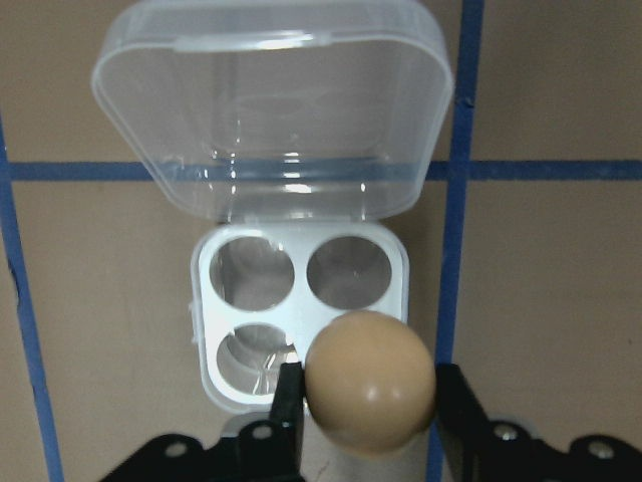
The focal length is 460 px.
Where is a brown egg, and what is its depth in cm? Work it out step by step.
Location: (371, 382)
Endpoints: (370, 311), (370, 456)
Apparent size = 456 − 311 = 145 px
Actual size ≈ 4.3 cm
Depth = focal length × actual size / apparent size = 460 × 4.3 / 145 = 13.6 cm
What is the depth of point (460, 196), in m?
0.234
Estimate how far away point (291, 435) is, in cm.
11.8
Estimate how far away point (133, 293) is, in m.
0.254
